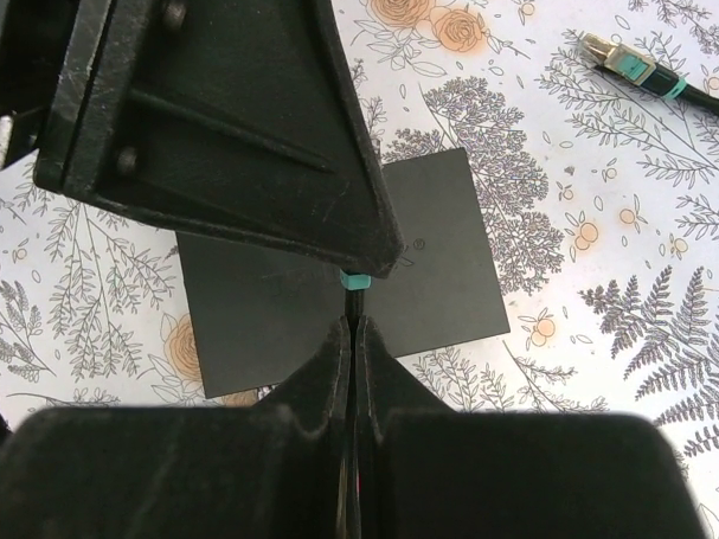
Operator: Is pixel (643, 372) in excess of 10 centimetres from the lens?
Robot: Yes.
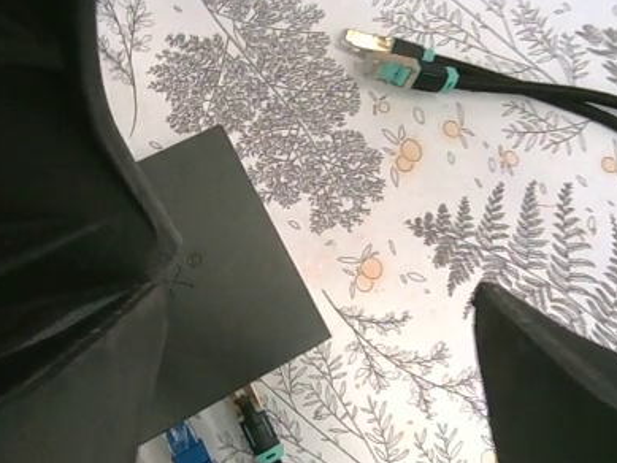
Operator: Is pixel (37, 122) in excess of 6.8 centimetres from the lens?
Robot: Yes.
